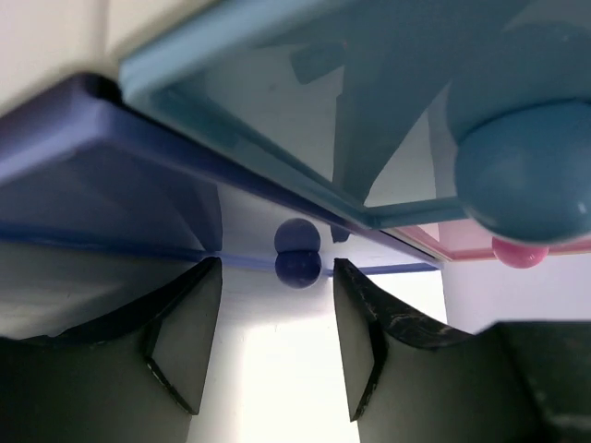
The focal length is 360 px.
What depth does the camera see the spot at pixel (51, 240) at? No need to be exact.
about 10 cm
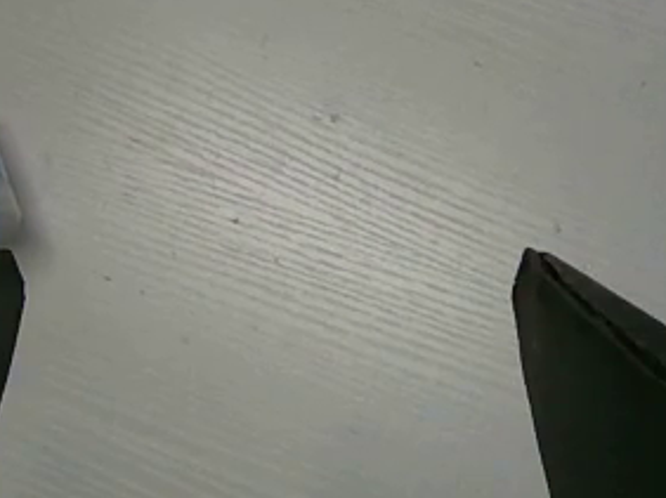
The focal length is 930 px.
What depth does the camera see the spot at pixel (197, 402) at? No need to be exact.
about 33 cm
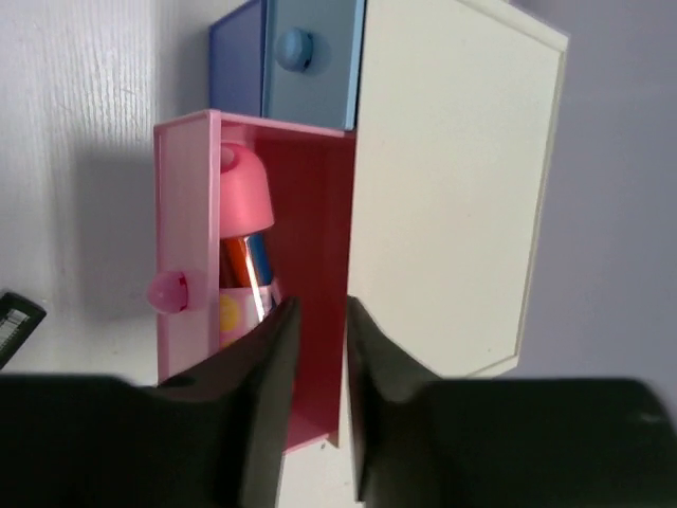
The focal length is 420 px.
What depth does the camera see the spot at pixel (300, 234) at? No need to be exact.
about 22 cm
